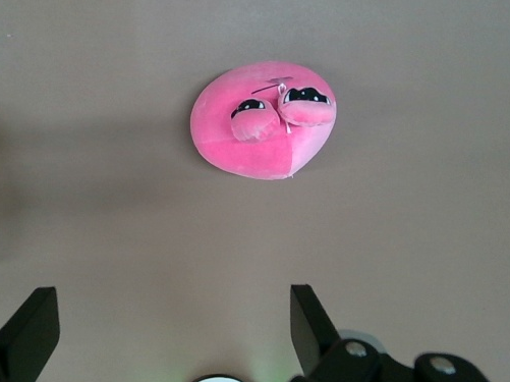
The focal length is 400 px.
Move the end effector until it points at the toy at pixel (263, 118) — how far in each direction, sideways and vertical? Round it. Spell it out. Right: seven centimetres, up: six centimetres
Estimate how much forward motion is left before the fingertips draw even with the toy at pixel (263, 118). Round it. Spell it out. Twenty-three centimetres
